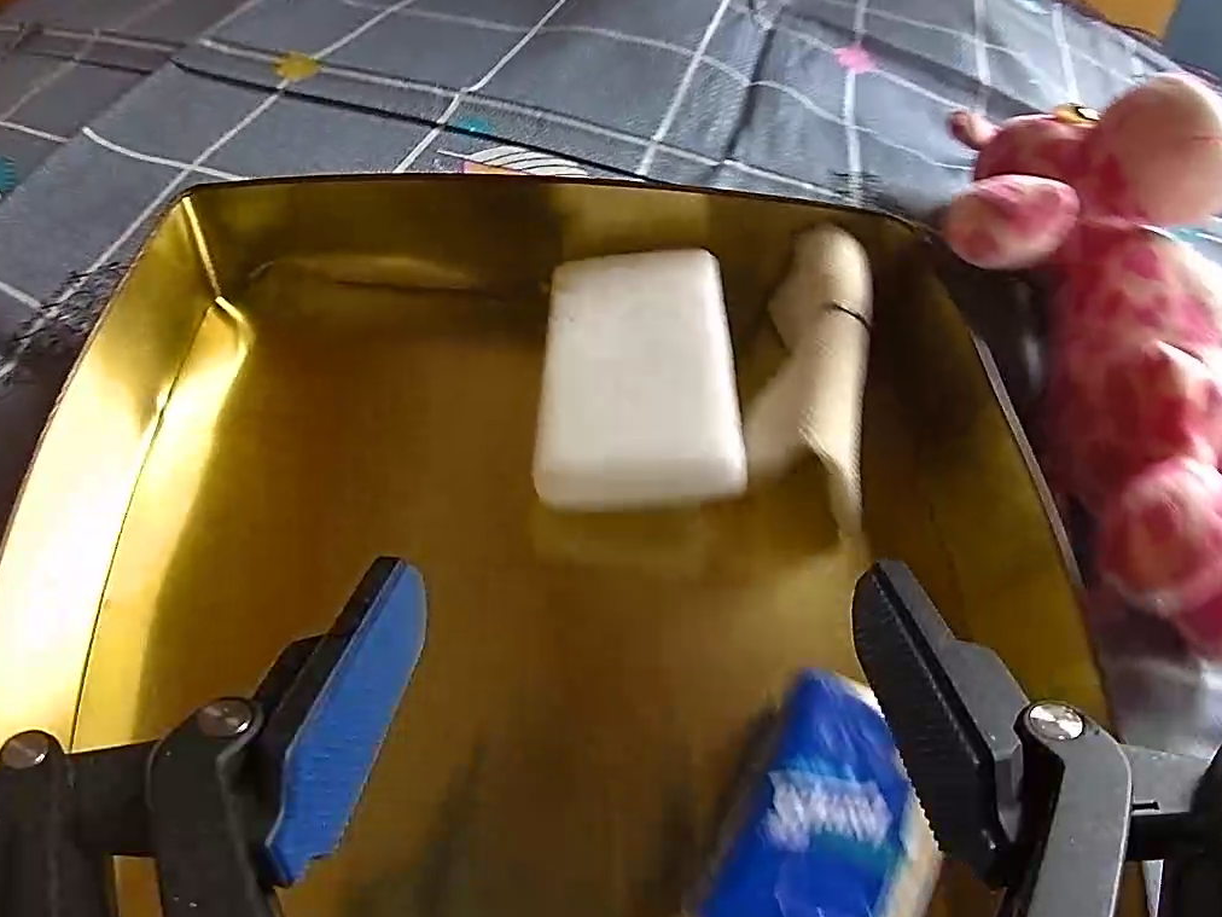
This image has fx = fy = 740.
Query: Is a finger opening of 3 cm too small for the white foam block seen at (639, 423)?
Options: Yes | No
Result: Yes
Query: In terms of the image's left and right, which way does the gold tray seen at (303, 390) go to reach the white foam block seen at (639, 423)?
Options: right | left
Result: right
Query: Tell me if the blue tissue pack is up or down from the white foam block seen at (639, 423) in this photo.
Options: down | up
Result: down
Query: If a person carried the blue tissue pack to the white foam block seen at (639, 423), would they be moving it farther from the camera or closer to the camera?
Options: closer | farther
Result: farther
